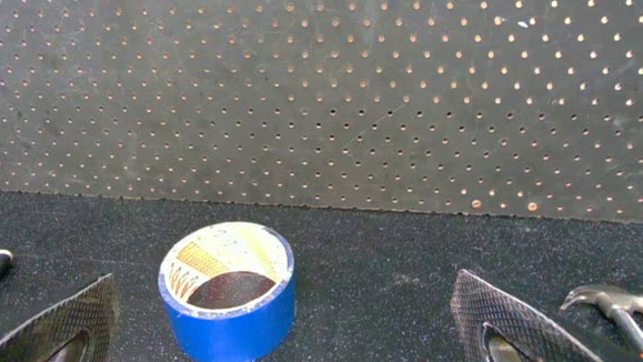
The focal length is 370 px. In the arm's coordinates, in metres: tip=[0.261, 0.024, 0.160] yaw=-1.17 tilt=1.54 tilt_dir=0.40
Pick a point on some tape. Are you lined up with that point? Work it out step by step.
Tape: pixel (228, 290)
Going straight down, the gripper lands: below the picture
Offset right in the picture ≈ -0.053 m
Offset up in the picture ≈ 0.130 m
Picture right, in the arm's axes = (cos(yaw), sin(yaw)) = (cos(-1.17), sin(-1.17)) = (0.390, -0.921)
Picture up, in the arm's axes = (-sin(yaw), cos(yaw)) = (0.921, 0.390)
Move = offset right * picture right + offset up * picture up = -0.053 * (0.390, -0.921) + 0.130 * (0.921, 0.390) = (0.099, 0.100) m
Target = tip + move = (0.261, 0.024) + (0.099, 0.100) = (0.360, 0.124) m
Distance to move = sqrt(0.099^2 + 0.100^2) = 0.141 m
Lined up (within 0.02 m)? 0.141 >= 0.02, so no
